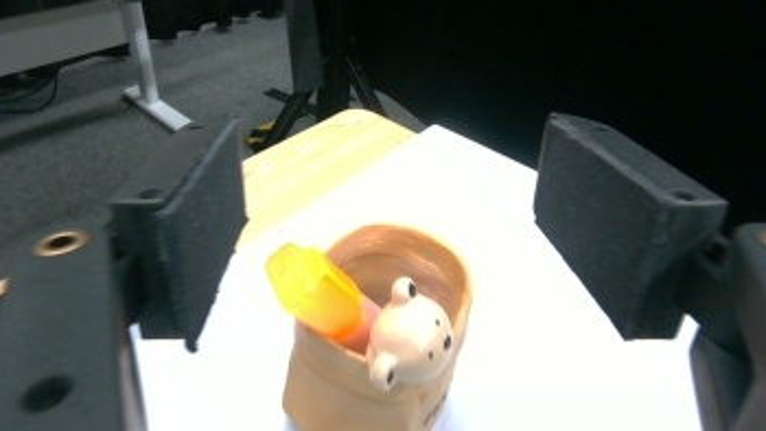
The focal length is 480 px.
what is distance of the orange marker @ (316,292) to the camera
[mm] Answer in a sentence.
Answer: The range from the camera to the orange marker @ (316,292) is 157 mm.
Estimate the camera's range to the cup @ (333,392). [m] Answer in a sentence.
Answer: In camera coordinates, the cup @ (333,392) has a depth of 0.181 m.
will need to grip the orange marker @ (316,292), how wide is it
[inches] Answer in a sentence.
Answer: The orange marker @ (316,292) is approximately 0.8 in in width.
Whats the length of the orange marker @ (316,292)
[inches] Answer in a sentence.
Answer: A ruler laid along the orange marker @ (316,292) would read about 1.7 in.
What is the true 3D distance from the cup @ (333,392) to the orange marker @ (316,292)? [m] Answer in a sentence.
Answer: The real-world distance between the cup @ (333,392) and the orange marker @ (316,292) is approximately 0.051 m.
